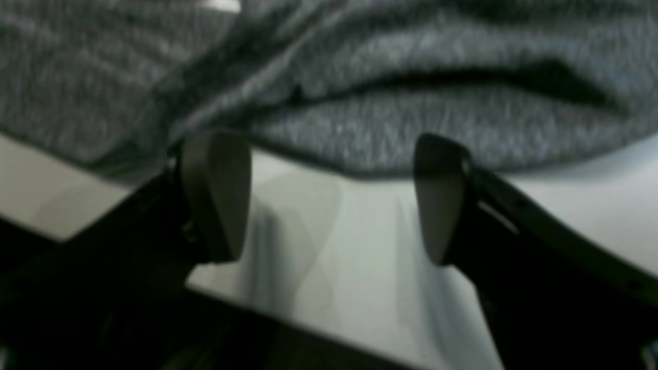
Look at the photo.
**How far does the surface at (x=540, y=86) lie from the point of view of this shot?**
13.9cm

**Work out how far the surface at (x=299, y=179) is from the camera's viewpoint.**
13.7cm

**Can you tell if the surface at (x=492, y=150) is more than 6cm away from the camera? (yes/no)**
yes

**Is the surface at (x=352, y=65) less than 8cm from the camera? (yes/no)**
no

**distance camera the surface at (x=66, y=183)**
13.4cm

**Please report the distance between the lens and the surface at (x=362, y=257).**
13.3cm

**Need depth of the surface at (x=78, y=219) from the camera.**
13.2cm

